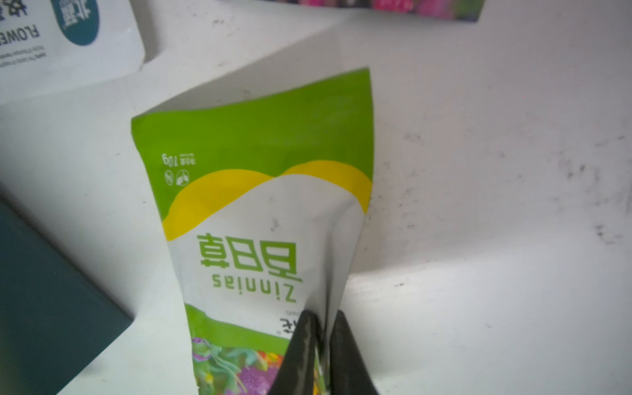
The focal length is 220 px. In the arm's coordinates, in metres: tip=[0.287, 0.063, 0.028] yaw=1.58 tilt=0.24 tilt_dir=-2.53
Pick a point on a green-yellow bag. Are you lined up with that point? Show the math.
Green-yellow bag: pixel (260, 205)
Where the gripper would land: (318, 322)
Offset right in the picture: about -0.028 m
Offset up in the picture: about 0.044 m
Picture right, in the arm's axes = (cos(yaw), sin(yaw)) = (cos(1.58), sin(1.58)) = (-0.009, 1.000)
Picture up, in the arm's axes = (-sin(yaw), cos(yaw)) = (-1.000, -0.009)
Move = offset right * picture right + offset up * picture up = -0.028 * (-0.009, 1.000) + 0.044 * (-1.000, -0.009) = (-0.044, -0.028) m
Goal = tip + move = (0.287, 0.063) + (-0.044, -0.028) = (0.243, 0.035) m
Distance to move = sqrt((-0.044)^2 + (-0.028)^2) = 0.052 m
Lined up (within 0.02 m)? 0.052 >= 0.02, so no
